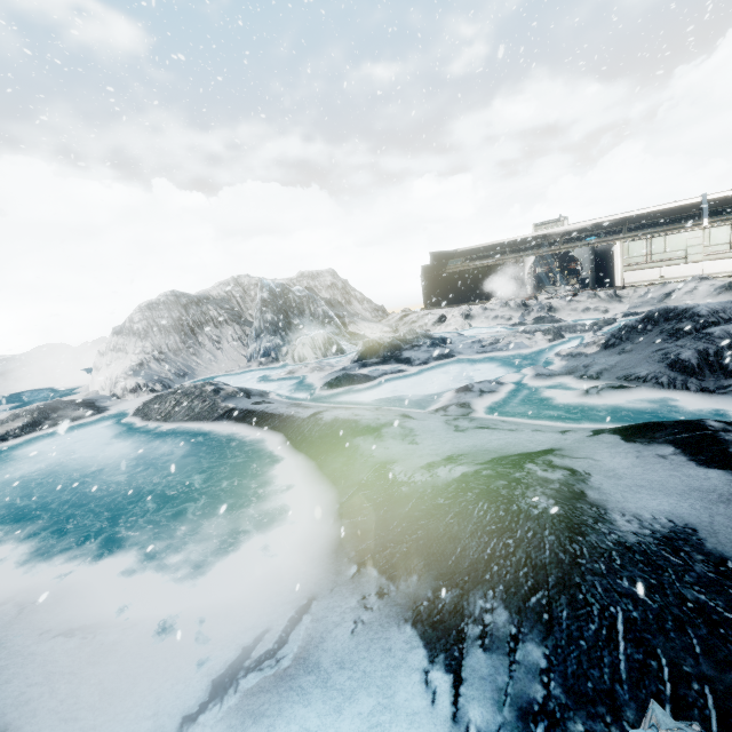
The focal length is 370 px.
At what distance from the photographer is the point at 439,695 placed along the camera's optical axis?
2.71 meters

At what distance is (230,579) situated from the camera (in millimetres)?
4703

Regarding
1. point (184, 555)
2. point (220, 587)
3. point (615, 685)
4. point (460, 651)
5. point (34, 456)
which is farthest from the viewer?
point (34, 456)

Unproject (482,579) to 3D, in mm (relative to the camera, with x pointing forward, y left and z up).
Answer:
(3402, -1079, -1983)

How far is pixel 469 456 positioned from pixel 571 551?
2.36 meters

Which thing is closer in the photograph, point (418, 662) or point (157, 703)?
point (418, 662)

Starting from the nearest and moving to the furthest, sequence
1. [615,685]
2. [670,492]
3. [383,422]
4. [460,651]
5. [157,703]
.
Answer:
[615,685] < [460,651] < [157,703] < [670,492] < [383,422]

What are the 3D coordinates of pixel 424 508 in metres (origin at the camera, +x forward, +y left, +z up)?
(4.59, -0.74, -1.79)

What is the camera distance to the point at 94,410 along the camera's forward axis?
15055 millimetres

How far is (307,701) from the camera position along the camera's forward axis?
2912 millimetres

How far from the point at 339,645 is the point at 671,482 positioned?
4.02m

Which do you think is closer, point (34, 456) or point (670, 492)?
point (670, 492)

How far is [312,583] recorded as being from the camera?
419cm

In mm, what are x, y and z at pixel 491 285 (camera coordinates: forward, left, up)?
(27953, -9565, 6158)

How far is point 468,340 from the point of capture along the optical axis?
60.8 ft

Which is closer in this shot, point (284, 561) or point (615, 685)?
point (615, 685)

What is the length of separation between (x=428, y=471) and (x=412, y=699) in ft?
9.34

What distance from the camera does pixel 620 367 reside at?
9.61 metres

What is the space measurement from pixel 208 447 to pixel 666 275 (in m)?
25.8

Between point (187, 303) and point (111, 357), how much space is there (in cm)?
559

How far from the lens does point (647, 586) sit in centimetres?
302

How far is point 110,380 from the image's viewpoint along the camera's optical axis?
1889 cm

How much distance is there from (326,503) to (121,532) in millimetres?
3693
